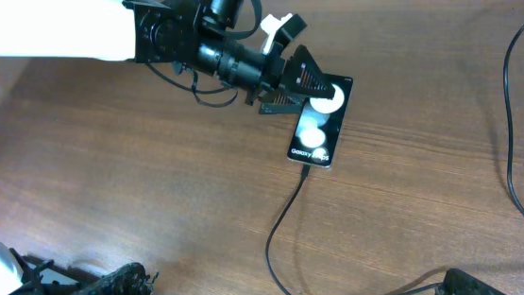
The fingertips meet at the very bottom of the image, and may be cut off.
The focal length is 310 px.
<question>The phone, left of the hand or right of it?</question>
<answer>right</answer>
